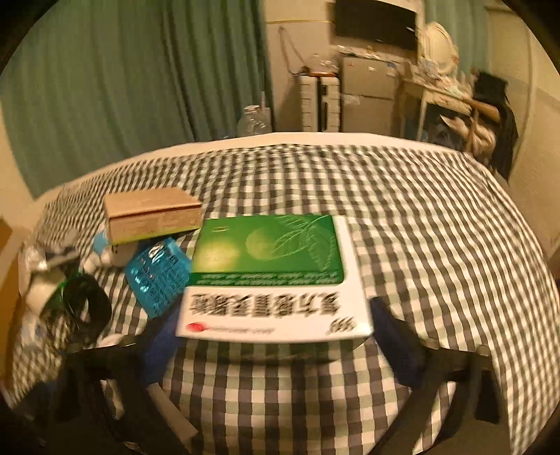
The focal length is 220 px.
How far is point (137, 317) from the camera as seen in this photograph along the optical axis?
0.161 meters

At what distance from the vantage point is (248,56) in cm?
132.9

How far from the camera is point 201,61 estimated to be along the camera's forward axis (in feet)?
4.380

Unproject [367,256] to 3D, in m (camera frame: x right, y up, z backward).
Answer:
(0.081, -0.020, -0.187)

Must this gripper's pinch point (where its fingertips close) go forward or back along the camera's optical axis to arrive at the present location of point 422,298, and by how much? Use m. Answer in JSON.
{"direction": "forward", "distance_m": 0.022}

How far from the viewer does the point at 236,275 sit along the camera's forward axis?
0.345 feet

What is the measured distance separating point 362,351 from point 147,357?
138mm

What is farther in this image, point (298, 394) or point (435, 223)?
point (435, 223)

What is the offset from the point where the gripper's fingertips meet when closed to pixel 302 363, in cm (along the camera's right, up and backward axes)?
(1.5, -5.5, -0.4)

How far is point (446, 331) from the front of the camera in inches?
4.95

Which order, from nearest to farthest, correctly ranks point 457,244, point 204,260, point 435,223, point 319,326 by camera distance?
point 319,326 < point 204,260 < point 457,244 < point 435,223

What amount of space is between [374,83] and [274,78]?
2.682 ft

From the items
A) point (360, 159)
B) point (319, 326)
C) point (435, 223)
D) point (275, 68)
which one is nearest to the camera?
point (319, 326)

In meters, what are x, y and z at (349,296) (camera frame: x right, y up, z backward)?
(0.033, -0.029, -0.095)

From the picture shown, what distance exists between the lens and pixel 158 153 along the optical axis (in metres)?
0.372

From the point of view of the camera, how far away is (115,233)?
0.509ft

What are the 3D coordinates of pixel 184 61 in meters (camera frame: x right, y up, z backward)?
(-0.845, 1.534, -1.307)

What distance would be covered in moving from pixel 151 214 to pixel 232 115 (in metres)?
1.924

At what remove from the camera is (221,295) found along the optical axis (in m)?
0.098

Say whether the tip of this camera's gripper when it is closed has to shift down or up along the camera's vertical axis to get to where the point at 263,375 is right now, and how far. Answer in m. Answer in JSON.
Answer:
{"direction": "down", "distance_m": 0.064}

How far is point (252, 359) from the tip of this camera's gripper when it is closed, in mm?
59

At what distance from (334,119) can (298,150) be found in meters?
1.253

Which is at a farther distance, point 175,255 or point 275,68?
point 275,68

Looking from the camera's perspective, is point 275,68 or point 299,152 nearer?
point 299,152

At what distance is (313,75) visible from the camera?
1124mm

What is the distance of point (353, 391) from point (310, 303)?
88 mm

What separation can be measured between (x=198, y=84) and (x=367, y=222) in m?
2.041
